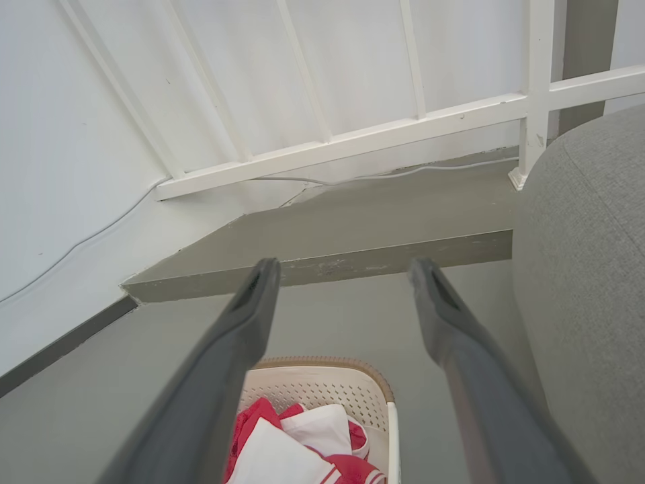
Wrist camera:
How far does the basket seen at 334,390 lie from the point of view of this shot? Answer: 43.2 cm
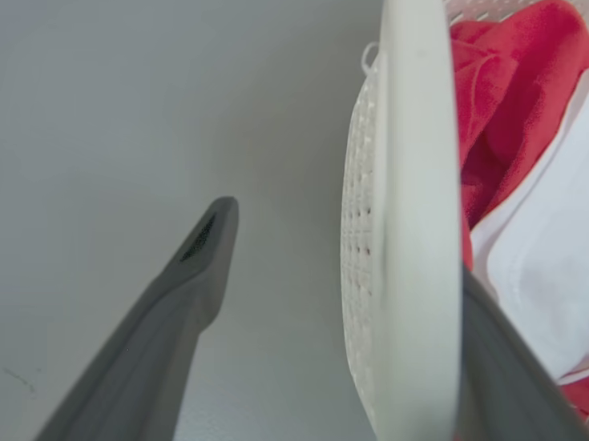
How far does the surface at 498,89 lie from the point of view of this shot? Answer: 12.7 cm
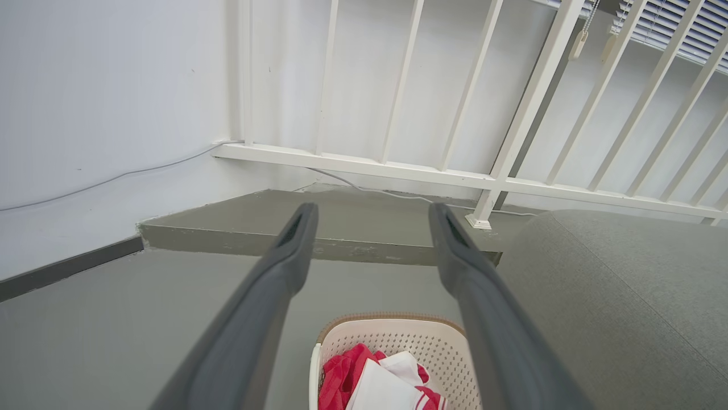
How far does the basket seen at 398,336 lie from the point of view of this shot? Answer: 51.5 cm
